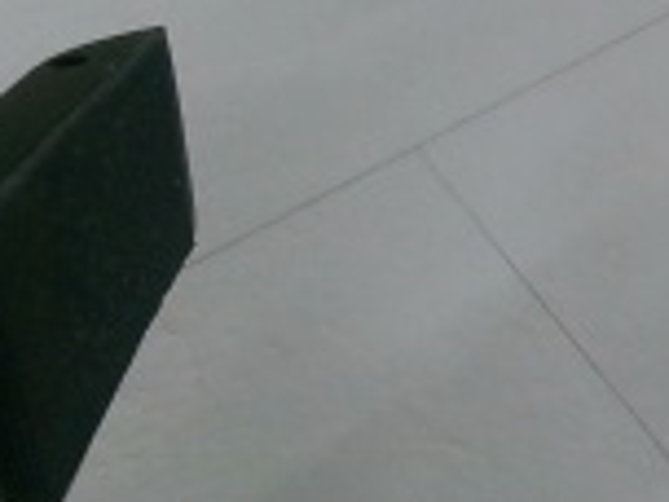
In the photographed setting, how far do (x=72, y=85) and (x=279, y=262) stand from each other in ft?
0.258

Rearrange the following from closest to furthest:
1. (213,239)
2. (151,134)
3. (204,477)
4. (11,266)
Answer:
(11,266)
(151,134)
(204,477)
(213,239)

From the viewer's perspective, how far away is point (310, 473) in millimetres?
151

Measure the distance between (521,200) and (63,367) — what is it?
10.5 centimetres

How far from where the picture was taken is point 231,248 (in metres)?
0.171

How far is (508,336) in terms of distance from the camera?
0.161 metres

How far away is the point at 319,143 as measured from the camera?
0.181m

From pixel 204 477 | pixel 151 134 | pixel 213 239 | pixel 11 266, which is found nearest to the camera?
pixel 11 266

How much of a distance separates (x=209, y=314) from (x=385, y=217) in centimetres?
3.5

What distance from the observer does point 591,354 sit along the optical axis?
0.158 metres

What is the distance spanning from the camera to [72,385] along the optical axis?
0.089 meters

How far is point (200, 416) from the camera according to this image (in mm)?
156

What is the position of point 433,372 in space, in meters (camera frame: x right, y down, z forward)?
(0.017, 0.020, 0.158)

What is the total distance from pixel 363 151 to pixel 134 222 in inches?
3.37

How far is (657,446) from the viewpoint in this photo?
5.92 inches

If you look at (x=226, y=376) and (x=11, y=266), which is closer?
(x=11, y=266)

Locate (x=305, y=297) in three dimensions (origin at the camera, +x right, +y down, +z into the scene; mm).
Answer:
(-4, 8, 165)

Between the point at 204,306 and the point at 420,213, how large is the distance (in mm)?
41

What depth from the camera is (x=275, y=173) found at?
178 millimetres

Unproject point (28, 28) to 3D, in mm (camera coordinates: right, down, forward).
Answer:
(-59, -44, 196)

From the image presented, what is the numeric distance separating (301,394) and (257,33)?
77 millimetres

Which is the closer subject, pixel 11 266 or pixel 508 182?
pixel 11 266
